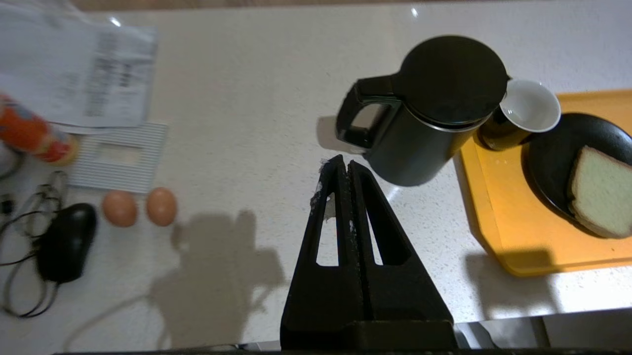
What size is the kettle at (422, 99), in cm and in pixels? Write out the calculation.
Physical span: about 22.7 cm
Edge pixels: (366, 159), (478, 41)
Span in the image = sqrt((478 - 366)^2 + (159 - 41)^2) = 163 px
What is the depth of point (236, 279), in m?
0.480
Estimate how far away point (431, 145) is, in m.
0.407
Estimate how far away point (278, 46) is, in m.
0.631
